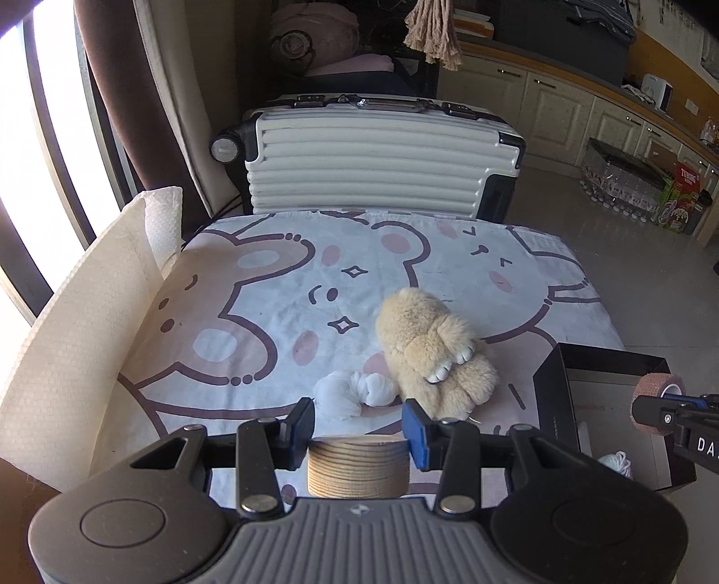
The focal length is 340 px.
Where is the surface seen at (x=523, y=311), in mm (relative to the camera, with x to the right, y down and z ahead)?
(237, -25, 440)

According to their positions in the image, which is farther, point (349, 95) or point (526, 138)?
point (526, 138)

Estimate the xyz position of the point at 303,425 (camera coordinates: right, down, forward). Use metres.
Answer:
(-0.021, 0.037, 0.124)

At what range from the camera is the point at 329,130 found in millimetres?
461

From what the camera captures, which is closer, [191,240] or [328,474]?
[328,474]

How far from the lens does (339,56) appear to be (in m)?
0.57

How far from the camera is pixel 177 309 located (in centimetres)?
43.6

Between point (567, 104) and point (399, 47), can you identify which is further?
point (567, 104)

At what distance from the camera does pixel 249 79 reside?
59.9cm

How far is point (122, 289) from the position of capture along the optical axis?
1.203 ft

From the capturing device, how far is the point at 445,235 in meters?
0.54

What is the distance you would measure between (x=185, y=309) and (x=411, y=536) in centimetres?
46.6

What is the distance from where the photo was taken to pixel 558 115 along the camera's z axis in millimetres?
1028

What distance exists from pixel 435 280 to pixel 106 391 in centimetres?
48.4

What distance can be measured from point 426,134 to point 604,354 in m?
0.41

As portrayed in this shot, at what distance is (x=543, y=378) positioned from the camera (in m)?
0.34

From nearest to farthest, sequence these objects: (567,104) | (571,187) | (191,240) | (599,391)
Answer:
(599,391) < (191,240) < (567,104) < (571,187)

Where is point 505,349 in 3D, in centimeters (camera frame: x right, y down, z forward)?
(18.6, 2.7, 39.7)

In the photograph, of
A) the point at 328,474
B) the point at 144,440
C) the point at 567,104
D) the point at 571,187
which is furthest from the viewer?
the point at 571,187

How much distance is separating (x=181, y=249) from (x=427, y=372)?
0.48 m

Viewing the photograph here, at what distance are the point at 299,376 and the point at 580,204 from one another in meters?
1.33

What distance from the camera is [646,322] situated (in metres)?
0.68

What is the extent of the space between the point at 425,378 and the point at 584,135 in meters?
1.52
